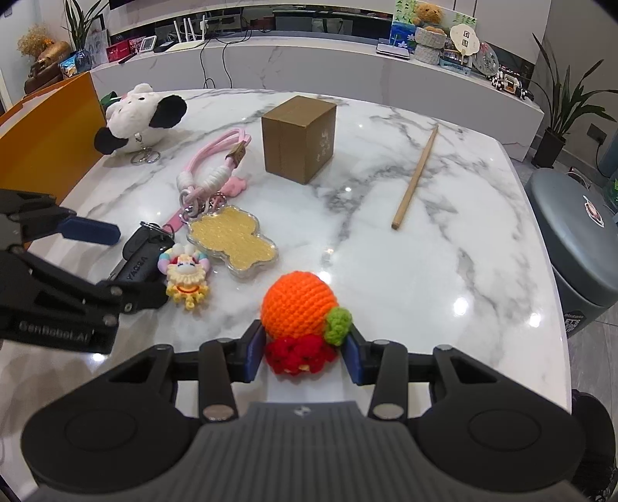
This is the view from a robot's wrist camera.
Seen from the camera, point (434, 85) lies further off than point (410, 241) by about 771 millimeters.
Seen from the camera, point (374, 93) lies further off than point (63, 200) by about 861 millimeters.
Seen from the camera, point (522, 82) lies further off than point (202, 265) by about 724 millimeters.
